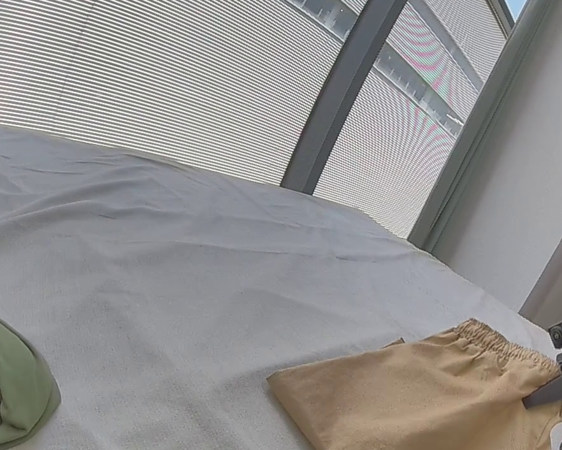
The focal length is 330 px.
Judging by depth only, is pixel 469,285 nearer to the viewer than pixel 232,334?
No
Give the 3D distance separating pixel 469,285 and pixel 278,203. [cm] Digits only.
74.4
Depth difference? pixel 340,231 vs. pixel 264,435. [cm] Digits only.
81.2
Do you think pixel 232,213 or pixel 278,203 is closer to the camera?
pixel 232,213
